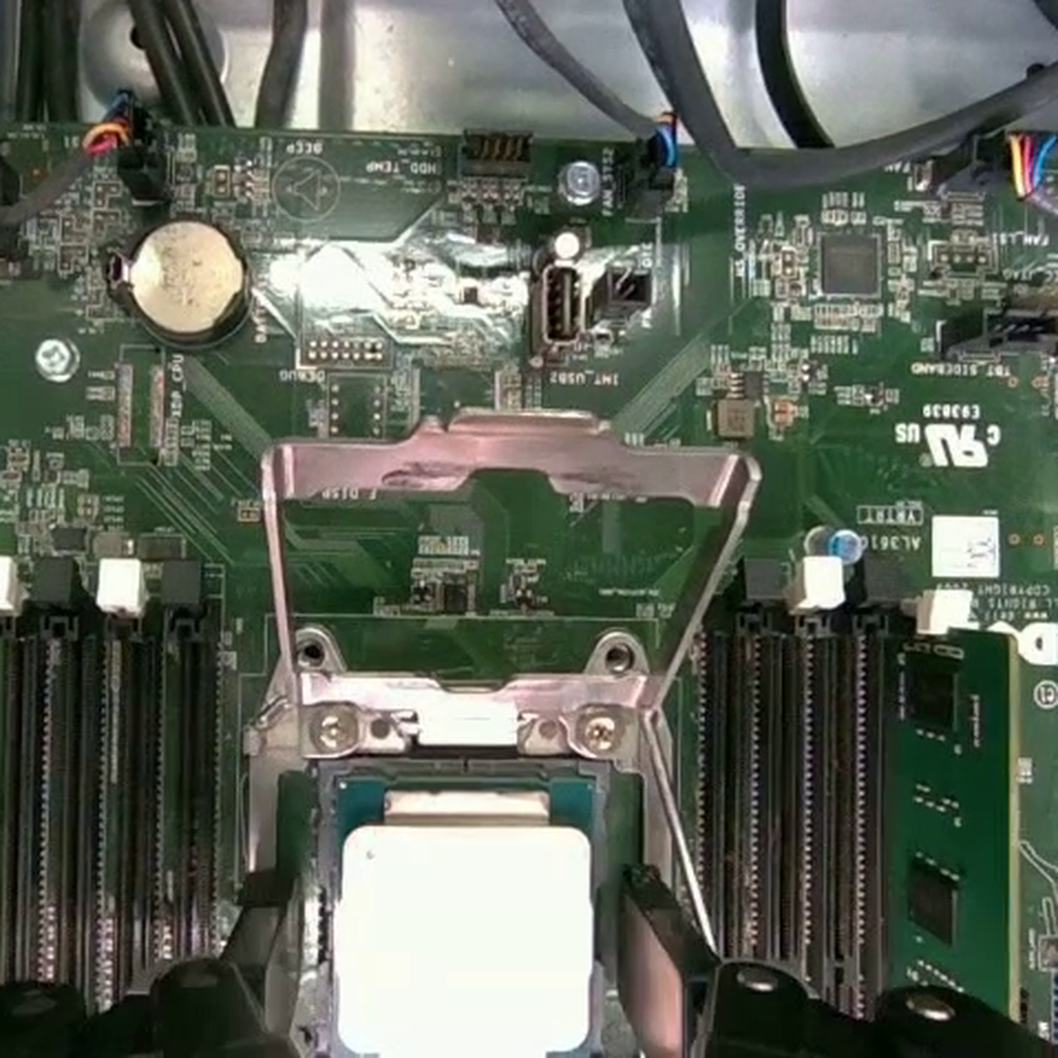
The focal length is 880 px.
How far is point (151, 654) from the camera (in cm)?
15.3
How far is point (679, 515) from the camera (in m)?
0.161
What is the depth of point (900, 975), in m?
0.151
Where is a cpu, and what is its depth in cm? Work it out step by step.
Pixel: (467, 937)
Edge pixels: (334, 942), (590, 942)
Apparent size = 590 - 334 = 256 px
Physical size ≈ 4.3 cm
Depth = focal length * physical size / apparent size = 880 * 4.3 / 256 = 14.8 cm
